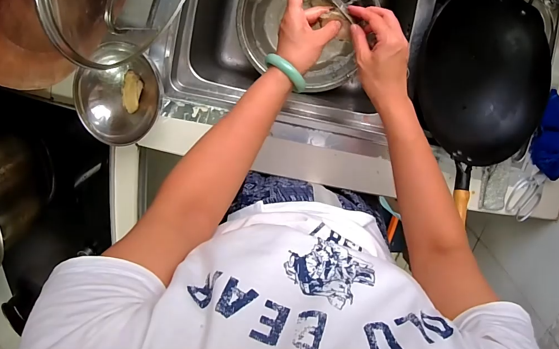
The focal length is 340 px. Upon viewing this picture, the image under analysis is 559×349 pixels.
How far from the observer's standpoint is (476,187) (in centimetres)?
62.6

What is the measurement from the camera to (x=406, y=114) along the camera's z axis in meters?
0.410

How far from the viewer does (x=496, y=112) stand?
589 mm

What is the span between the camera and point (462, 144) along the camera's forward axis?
584mm

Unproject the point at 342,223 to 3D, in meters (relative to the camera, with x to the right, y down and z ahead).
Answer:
(0.072, 0.058, 0.393)

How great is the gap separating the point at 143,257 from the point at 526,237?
3.031 ft

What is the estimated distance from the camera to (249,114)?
407 mm

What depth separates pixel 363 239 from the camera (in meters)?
0.394

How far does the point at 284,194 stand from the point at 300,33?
8.68 inches

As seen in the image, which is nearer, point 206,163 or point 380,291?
point 380,291

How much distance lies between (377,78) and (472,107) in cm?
31.7

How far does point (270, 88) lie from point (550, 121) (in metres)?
0.570

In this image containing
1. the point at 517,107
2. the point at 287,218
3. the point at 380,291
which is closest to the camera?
the point at 380,291

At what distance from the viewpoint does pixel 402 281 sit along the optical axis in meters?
0.289

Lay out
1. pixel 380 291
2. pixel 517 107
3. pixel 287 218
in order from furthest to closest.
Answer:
pixel 517 107
pixel 287 218
pixel 380 291

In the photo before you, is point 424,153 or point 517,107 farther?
point 517,107

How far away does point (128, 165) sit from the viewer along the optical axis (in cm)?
63.0

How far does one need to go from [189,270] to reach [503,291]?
0.928 m

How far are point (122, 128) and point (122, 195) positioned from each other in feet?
0.663

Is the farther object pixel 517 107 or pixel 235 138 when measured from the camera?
pixel 517 107

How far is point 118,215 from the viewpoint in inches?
26.36

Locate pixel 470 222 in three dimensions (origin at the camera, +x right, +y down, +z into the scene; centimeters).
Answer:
(70.2, 19.9, 112.2)

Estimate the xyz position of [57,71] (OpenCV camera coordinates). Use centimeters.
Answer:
(-30.1, -12.7, 37.4)
